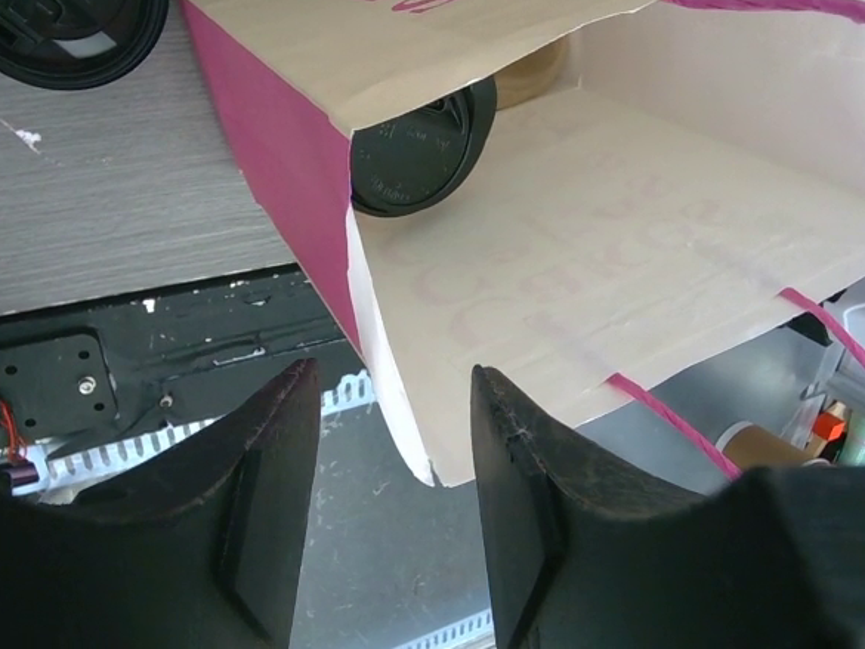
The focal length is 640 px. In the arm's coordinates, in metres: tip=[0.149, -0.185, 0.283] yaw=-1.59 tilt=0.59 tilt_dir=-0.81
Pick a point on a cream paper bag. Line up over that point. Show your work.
Cream paper bag: at (664, 221)
Where the gripper would land: (196, 136)
Error right in the picture ≈ 0.156 m
Error up in the picture ≈ -0.009 m
Picture right, in the arm's axes = (cos(yaw), sin(yaw)) = (cos(-1.59), sin(-1.59)) = (-0.019, -1.000)
Picture up, in the arm's axes = (-sin(yaw), cos(yaw)) = (1.000, -0.019)
Move = error right × picture right + error up × picture up = 0.156 × (-0.019, -1.000) + (-0.009) × (1.000, -0.019) = (-0.012, -0.156) m
Goal = tip + move = (0.149, -0.185) + (-0.012, -0.156) = (0.137, -0.341) m
Length of the move = √((-0.012)² + (-0.156)²) = 0.156 m
Lined up before the move (within 0.02 m)? 0.156 ≥ 0.02, so no
